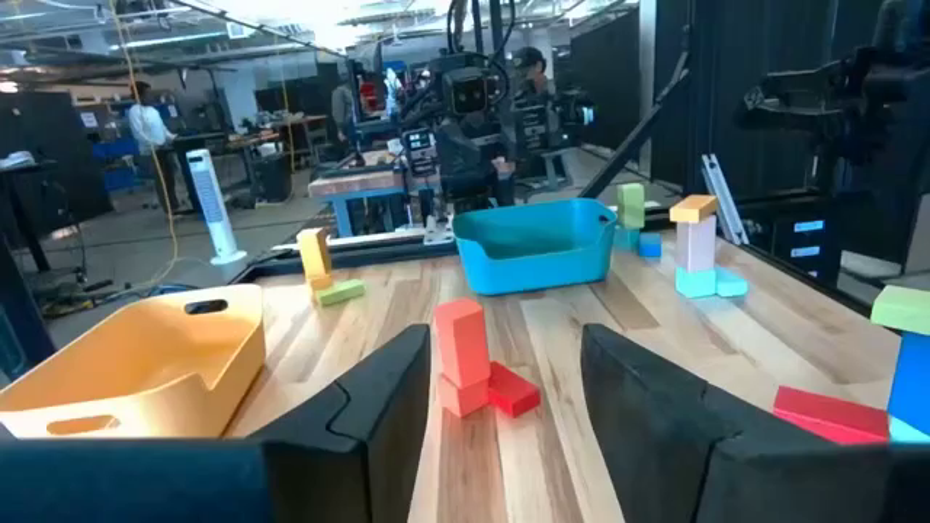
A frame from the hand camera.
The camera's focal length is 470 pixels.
- Suppose a tracker confused the two and placed the red block at x=850, y=423 at the orange block at x=459, y=314's location. In the image, is its error toward the left or right?
= left
- If the orange block at x=459, y=314 shifted slightly left in the frame, would the horizontal distance between the orange block at x=459, y=314 and the red block at x=850, y=423 shrink?
= no
